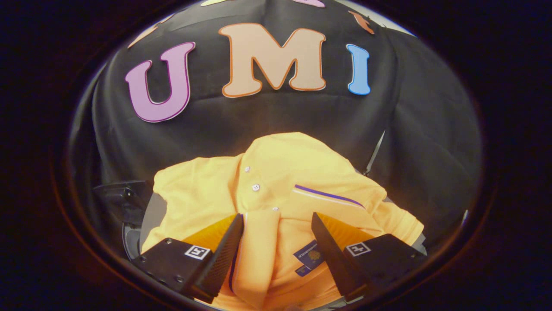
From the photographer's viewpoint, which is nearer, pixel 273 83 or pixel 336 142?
pixel 273 83

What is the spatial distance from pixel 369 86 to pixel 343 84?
168mm

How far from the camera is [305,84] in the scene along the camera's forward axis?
0.39 metres

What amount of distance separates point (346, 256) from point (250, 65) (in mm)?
462

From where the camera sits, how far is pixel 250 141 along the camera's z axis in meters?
0.48

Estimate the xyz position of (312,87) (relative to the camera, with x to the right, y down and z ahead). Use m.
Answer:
(0.110, -0.281, 0.403)

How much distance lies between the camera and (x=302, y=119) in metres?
0.48

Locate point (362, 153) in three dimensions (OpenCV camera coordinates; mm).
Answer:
(484, -48, 719)

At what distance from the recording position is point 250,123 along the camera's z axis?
43.9 cm

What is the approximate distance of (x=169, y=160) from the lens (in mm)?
428

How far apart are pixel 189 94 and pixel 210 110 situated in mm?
95

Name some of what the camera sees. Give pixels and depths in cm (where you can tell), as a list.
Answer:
- black cloth wall (267, 116): 43.8 cm
- yellow polo shirt (276, 189)
- thin pale rod (374, 155): 77.4 cm

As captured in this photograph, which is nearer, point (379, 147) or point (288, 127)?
point (288, 127)

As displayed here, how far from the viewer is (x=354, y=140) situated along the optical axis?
62.6 cm

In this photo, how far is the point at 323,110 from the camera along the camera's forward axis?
0.48 metres

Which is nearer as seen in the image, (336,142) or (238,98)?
(238,98)

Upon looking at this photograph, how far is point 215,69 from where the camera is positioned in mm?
284

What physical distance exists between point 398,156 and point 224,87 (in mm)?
977
